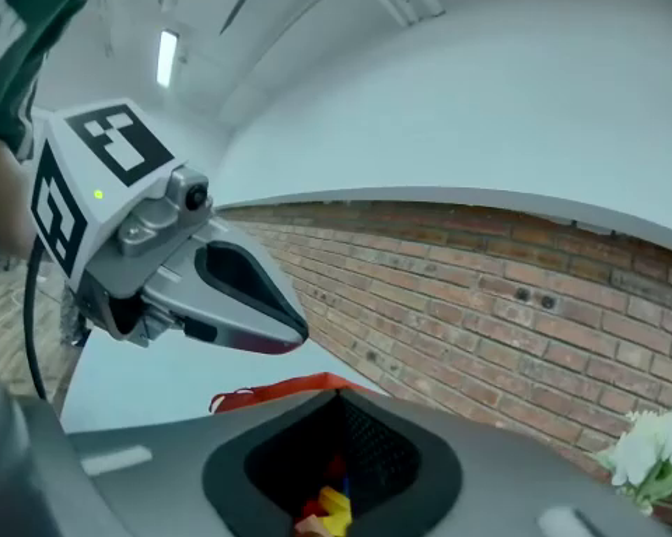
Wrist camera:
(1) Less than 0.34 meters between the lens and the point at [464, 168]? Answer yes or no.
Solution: No
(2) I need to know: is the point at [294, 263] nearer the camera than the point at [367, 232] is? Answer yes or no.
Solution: No
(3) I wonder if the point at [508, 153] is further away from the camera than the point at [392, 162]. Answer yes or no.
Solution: No
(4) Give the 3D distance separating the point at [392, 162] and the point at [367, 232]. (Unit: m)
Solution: 0.300
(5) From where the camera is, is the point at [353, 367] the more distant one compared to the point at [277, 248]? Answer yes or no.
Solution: No
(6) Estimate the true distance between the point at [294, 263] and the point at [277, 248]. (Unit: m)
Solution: 0.267
